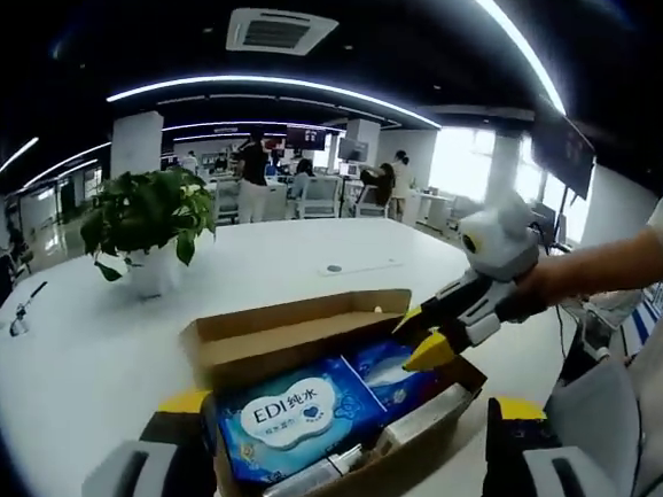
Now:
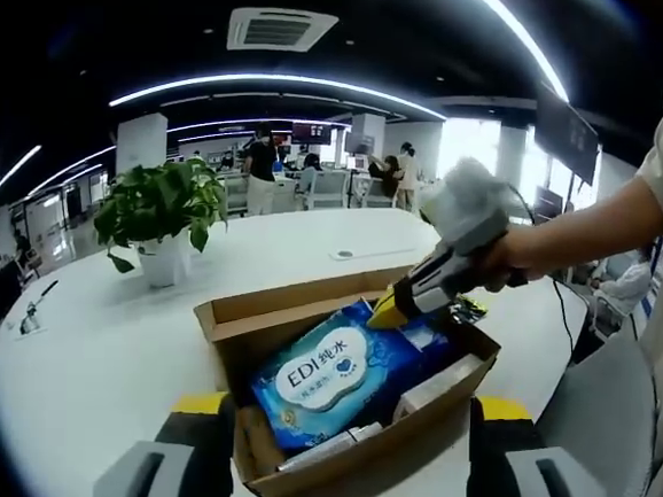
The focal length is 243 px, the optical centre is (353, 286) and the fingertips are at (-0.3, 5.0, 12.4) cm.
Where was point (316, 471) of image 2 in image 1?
out of view
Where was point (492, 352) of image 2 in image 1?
[478, 383]
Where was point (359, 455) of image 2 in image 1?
[341, 484]
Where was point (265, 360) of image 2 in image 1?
[237, 394]
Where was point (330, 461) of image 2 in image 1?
[313, 492]
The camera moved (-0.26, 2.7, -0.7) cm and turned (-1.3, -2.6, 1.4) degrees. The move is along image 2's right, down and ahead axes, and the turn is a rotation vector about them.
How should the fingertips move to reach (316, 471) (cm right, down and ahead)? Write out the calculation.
Match in image 1: out of view, so can't triangulate
Estimated depth ≈ 14.2 cm
Right of the camera ≈ -2.8 cm
Down from the camera ≈ 13.8 cm
Offset = (right, down, depth) − fingertips = (-2.8, 13.8, 14.2) − (-0.3, 5.0, 12.4) = (-2.5, 8.8, 1.8) cm
Between the fingers? no
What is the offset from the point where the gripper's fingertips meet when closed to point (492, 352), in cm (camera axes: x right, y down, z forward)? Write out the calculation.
Match in image 1: (478, 383)
Lens distortion: too large to triangulate
Estimated depth ≈ 25.0 cm
Right of the camera ≈ 16.8 cm
Down from the camera ≈ 7.9 cm
Offset = (right, down, depth) − fingertips = (16.8, 7.9, 25.0) − (-0.3, 5.0, 12.4) = (17.1, 2.9, 12.6) cm
Between the fingers? no
